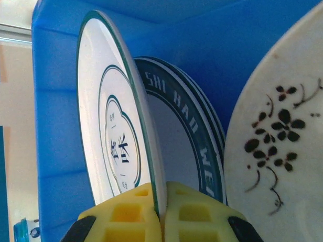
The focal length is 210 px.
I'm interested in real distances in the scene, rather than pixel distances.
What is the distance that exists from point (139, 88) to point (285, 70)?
60 mm

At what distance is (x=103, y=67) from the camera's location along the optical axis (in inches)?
5.68

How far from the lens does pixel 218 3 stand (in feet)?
0.41

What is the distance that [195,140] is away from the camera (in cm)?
12.4

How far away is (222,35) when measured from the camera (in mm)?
135

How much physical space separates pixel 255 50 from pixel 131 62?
0.08 metres

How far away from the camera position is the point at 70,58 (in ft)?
0.72

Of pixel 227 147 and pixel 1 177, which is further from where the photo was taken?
pixel 1 177

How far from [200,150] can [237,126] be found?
0.03 metres

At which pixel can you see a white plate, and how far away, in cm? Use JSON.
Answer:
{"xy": [110, 146], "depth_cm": 16.7}

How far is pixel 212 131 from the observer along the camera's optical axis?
0.374ft

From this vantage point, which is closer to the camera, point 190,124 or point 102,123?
point 190,124

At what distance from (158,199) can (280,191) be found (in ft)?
0.21

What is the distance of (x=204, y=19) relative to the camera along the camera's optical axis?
0.475ft

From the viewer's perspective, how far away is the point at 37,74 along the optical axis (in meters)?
0.21

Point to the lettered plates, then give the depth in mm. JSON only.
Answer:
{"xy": [186, 151], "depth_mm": 133}

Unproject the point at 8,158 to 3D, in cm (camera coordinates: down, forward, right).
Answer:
(10.0, 53.5, -40.4)

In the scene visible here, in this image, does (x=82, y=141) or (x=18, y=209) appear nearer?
(x=82, y=141)

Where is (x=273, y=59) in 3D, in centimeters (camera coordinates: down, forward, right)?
(-2.5, 8.3, 4.5)
